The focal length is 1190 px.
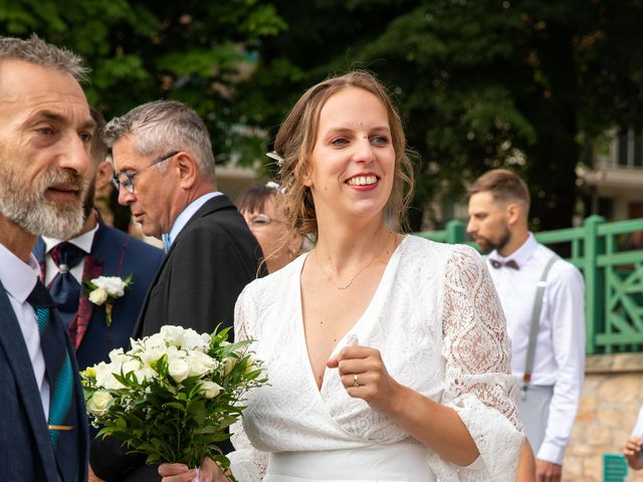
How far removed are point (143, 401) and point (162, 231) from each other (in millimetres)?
1903

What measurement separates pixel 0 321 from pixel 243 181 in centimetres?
3748

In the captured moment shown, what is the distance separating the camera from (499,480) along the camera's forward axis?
374cm

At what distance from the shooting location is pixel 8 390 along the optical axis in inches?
117

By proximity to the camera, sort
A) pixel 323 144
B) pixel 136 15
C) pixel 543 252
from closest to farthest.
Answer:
pixel 323 144, pixel 543 252, pixel 136 15

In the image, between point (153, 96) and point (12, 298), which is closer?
point (12, 298)

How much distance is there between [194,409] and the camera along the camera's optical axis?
12.1ft

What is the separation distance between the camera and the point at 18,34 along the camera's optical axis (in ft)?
65.1

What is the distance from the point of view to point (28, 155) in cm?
329

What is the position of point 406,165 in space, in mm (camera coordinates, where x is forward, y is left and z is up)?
(4207, -301, 269)

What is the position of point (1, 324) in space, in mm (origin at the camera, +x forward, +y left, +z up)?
(3039, 819, -215)

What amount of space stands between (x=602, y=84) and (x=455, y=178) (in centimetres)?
368

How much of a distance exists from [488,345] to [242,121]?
19158 mm

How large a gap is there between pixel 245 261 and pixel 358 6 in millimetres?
18152

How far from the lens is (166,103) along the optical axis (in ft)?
18.4

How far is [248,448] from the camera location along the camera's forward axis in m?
4.19

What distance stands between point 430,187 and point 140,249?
16.0 meters

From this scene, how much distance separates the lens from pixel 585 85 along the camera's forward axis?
23.4 m

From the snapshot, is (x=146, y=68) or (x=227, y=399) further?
(x=146, y=68)

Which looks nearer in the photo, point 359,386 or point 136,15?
point 359,386

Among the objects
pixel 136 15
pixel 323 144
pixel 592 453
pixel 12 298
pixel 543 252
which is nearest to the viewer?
pixel 12 298

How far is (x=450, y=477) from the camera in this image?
12.3 ft

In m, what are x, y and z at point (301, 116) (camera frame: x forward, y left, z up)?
(4.22, 0.07, 0.44)
